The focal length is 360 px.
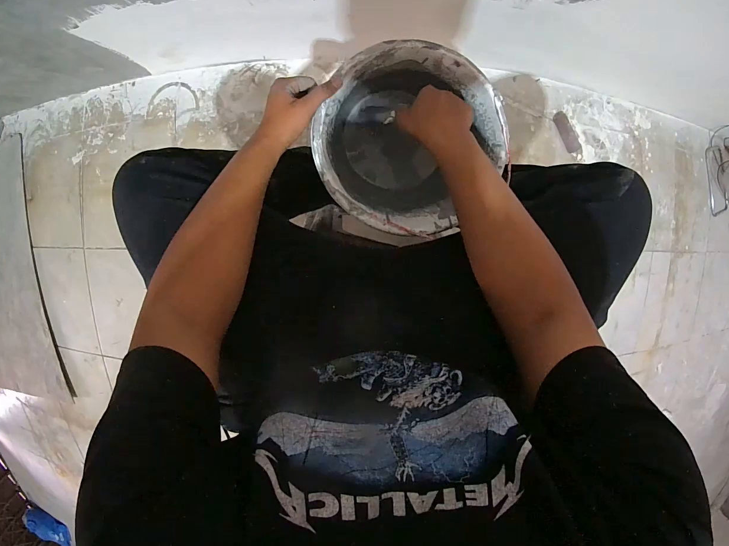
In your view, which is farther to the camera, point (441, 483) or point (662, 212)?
point (662, 212)

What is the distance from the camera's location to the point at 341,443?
10.57 inches

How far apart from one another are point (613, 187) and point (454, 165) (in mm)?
237

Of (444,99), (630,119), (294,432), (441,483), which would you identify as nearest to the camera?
(441,483)

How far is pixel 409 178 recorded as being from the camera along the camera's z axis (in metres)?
0.665

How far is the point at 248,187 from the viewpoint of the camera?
1.293ft

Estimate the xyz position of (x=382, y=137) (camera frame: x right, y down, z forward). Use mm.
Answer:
(33, -259, 663)

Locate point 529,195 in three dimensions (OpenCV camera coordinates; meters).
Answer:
(0.244, -0.112, 0.488)

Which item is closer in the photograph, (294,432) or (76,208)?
(294,432)

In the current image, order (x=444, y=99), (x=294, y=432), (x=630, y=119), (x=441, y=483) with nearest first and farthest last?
(x=441, y=483) < (x=294, y=432) < (x=444, y=99) < (x=630, y=119)

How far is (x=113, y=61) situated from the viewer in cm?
70.2

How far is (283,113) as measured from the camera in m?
0.415

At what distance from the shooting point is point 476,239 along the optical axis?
1.269 ft

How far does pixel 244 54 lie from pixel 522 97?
2.614ft

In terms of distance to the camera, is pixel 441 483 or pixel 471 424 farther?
pixel 471 424

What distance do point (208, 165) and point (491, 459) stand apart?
1.575 feet

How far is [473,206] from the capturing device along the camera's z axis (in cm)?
38.7

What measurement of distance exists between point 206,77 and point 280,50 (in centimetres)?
24.4

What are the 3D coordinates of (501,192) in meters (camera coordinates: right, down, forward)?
(0.153, -0.089, 0.378)

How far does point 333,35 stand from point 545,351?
2.612 feet

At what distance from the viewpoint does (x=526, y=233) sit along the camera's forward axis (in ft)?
1.181

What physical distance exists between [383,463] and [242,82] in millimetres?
982

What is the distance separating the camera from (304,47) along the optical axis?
0.786 m
